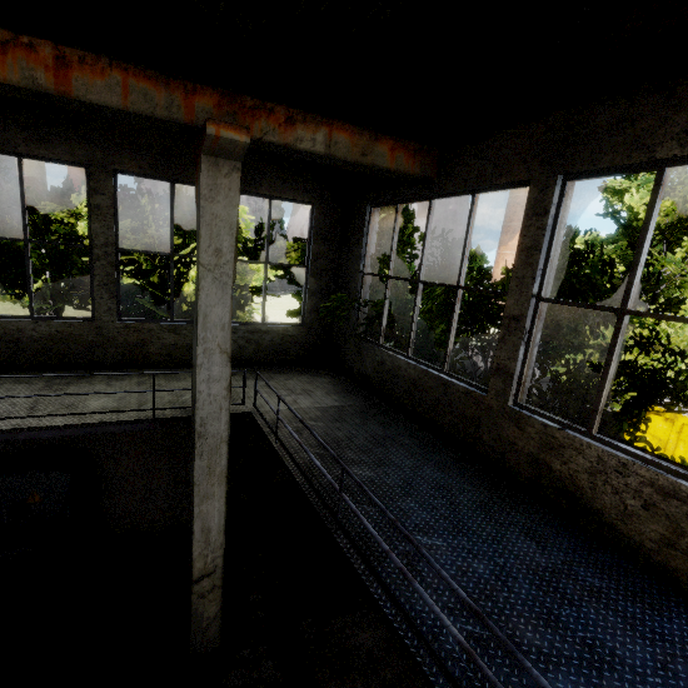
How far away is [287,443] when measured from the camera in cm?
528

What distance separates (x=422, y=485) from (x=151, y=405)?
13.6 ft

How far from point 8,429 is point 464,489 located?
562 cm

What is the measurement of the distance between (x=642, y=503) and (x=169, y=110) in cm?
618

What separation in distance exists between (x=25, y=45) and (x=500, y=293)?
565 cm

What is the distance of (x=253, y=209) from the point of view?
70515 millimetres

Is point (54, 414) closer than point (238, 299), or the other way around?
point (54, 414)

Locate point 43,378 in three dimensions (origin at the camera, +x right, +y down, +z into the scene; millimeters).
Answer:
(-5109, 592, 6598)

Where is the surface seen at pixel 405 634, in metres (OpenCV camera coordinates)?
(0.42, 1.99, 2.68)

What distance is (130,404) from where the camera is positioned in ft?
19.5

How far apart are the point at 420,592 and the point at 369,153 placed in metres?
5.23

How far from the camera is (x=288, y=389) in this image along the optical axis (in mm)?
7455

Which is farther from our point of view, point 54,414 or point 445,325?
point 445,325

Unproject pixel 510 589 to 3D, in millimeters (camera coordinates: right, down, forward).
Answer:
(1346, 1992, 3208)

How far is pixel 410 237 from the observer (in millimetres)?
19941

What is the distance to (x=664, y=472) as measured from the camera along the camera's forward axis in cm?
358

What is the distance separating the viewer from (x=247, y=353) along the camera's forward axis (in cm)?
856

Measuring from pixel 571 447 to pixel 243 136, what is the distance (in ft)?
16.0

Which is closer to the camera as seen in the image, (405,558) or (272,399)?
(405,558)

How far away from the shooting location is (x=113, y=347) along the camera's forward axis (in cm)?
736

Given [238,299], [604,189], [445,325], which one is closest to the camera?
[445,325]

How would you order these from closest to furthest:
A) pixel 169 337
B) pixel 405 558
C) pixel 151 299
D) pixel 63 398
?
pixel 405 558, pixel 63 398, pixel 169 337, pixel 151 299

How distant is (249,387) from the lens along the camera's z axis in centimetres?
735
